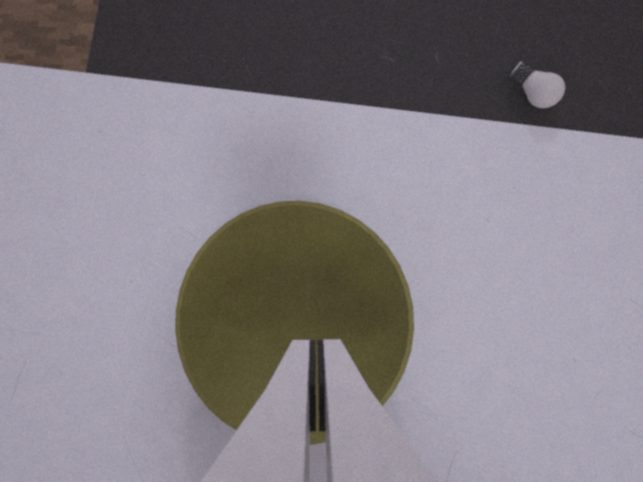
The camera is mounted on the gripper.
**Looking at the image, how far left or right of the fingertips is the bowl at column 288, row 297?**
left by 1.9 cm

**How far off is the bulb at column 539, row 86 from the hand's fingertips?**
25.0 cm

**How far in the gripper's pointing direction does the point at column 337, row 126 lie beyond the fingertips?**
19.8 cm

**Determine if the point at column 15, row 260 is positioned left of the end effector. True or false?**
true

